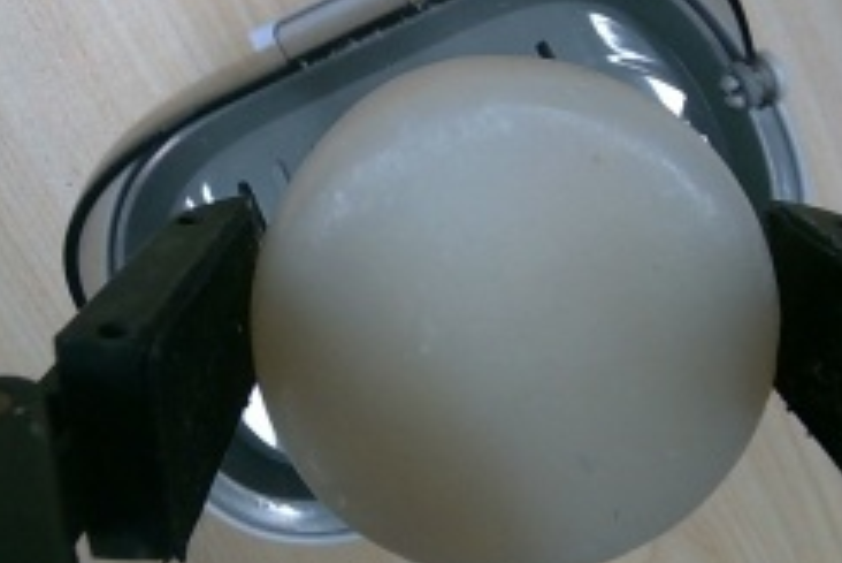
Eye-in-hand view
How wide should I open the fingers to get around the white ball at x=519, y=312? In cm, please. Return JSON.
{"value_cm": 5.6}
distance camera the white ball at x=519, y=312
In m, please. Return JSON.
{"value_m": 0.076}
